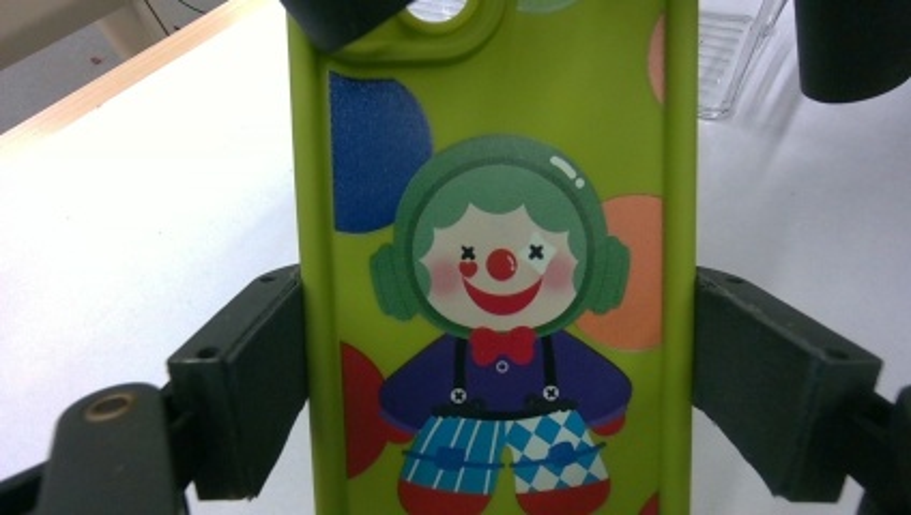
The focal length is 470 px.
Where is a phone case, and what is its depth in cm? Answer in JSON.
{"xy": [495, 121], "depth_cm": 7.9}
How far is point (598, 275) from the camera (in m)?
0.081
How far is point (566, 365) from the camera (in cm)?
8.3
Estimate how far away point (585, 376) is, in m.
0.083
